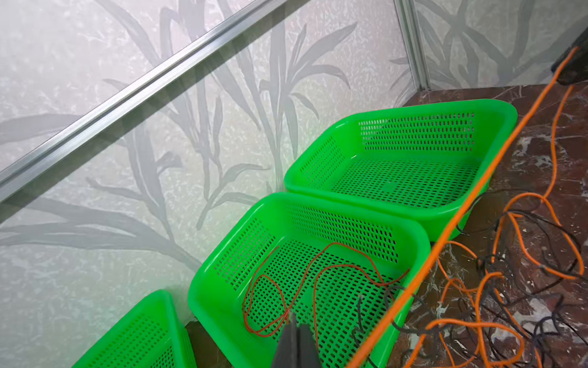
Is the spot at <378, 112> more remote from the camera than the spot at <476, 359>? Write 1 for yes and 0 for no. 1
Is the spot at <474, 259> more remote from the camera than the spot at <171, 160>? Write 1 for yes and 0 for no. 0
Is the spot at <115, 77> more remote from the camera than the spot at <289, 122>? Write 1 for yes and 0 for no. 0
